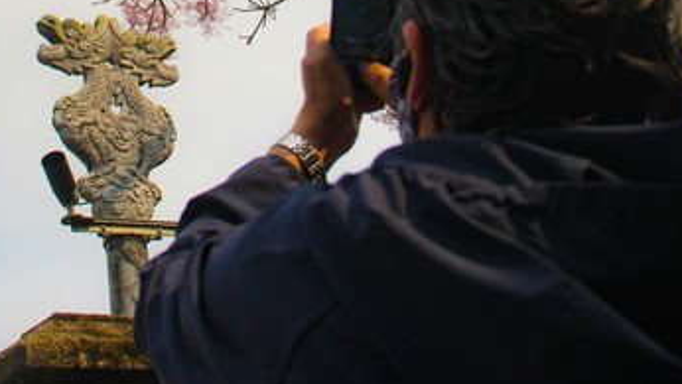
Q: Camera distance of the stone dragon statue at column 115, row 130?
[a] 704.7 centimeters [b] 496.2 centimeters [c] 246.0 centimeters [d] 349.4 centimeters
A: [b]
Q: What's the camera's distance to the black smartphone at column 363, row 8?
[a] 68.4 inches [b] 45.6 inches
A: [a]
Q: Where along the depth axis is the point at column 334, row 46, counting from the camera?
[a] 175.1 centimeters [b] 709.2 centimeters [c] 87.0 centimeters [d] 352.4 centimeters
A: [a]
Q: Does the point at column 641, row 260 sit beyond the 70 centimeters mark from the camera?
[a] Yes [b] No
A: [a]
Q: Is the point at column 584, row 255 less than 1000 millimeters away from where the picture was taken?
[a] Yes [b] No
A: [b]
